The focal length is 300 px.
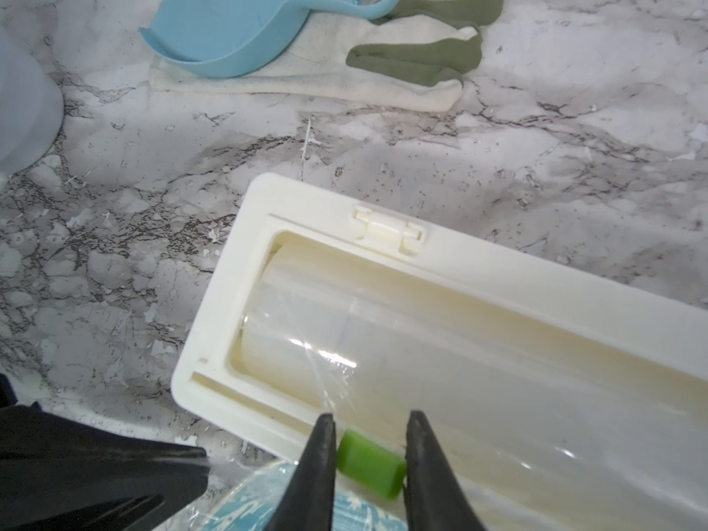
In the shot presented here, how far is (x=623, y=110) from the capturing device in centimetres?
17.9

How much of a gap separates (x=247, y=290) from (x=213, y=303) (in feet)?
0.05

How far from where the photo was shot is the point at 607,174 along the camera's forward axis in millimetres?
174

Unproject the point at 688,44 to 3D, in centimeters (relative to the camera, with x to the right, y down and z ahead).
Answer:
(21.1, -13.0, 17.9)

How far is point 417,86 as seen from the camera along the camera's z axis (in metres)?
0.20

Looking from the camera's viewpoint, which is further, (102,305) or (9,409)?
(102,305)

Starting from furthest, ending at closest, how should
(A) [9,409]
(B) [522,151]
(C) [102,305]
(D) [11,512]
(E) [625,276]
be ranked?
1. (C) [102,305]
2. (B) [522,151]
3. (E) [625,276]
4. (A) [9,409]
5. (D) [11,512]

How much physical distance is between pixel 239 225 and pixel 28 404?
226 mm

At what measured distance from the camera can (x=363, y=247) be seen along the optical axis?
0.11 metres

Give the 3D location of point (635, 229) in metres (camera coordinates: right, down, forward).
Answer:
(0.163, -0.019, 0.166)

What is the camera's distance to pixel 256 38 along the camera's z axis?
19.8 centimetres

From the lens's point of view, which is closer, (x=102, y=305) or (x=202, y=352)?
(x=202, y=352)

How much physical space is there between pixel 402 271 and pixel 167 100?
0.813ft

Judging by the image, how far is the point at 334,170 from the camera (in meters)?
0.20

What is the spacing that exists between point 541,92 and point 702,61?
95 millimetres

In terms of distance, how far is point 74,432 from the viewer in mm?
117

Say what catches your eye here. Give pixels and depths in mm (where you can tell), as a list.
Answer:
- cream dispenser box (535, 295): 102 mm
- roll (352, 330)
- cream-and-olive cloth (352, 78): 202 mm

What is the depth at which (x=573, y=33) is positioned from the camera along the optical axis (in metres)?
0.19
